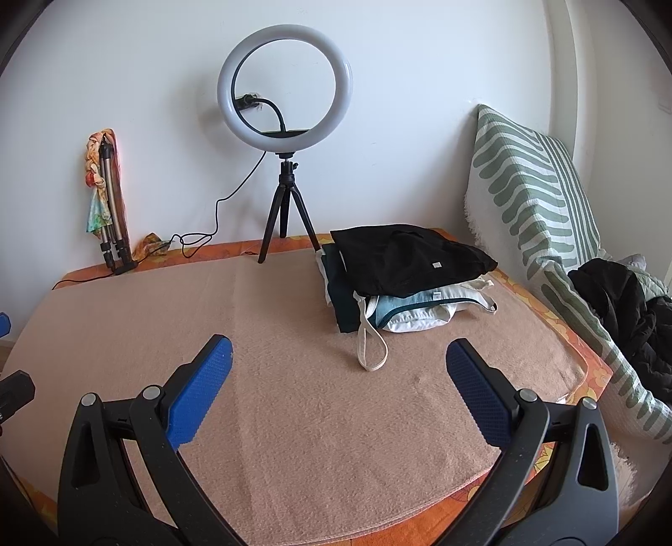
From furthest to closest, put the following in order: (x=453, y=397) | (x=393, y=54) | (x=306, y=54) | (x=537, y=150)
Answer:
(x=537, y=150) → (x=393, y=54) → (x=306, y=54) → (x=453, y=397)

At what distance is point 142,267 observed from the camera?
0.50 meters

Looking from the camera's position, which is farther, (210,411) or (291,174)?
(291,174)

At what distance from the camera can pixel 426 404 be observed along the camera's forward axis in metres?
0.28

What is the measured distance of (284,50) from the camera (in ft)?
1.41

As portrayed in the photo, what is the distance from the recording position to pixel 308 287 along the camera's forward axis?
475mm

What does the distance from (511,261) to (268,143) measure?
0.69m

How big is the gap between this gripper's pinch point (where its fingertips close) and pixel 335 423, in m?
0.19

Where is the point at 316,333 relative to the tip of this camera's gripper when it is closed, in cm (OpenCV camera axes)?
(-3.1, 6.3, 25.0)

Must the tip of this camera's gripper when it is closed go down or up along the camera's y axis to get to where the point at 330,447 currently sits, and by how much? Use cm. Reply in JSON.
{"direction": "down", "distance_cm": 15.8}

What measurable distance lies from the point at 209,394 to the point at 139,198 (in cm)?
63.7

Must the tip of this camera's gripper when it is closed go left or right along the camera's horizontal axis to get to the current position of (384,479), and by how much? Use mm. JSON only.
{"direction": "right", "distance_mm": 49}

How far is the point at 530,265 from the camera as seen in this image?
0.54 meters

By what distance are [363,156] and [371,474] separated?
0.68 m

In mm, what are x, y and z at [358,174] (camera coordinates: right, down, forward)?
(59, -252, 673)

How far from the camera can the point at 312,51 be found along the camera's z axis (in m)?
0.45

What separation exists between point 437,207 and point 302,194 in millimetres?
467

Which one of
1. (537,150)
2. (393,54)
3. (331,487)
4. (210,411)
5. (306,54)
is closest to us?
(331,487)

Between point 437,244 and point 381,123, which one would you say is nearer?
point 437,244

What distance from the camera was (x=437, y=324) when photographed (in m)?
0.38

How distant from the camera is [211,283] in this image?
1.523ft

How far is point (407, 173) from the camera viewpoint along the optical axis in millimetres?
718

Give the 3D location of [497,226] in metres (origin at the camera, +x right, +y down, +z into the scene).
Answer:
(0.471, -0.118, 0.644)

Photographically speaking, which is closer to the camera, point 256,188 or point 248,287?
point 248,287

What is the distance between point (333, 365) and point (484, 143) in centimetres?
75.6

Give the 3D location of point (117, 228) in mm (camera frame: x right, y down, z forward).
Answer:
(-524, -92, 450)

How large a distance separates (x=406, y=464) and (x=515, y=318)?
1.186 feet
